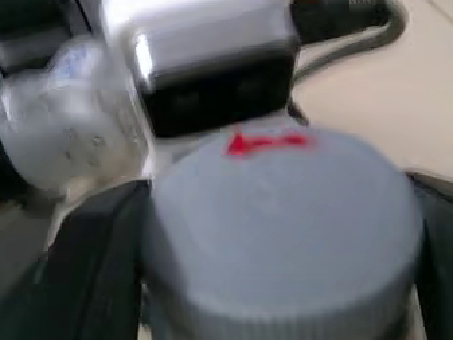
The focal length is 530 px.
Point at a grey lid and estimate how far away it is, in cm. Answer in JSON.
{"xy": [282, 249], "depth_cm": 8.1}
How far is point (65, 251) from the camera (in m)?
0.071
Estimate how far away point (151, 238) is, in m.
0.090
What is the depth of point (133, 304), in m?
0.085
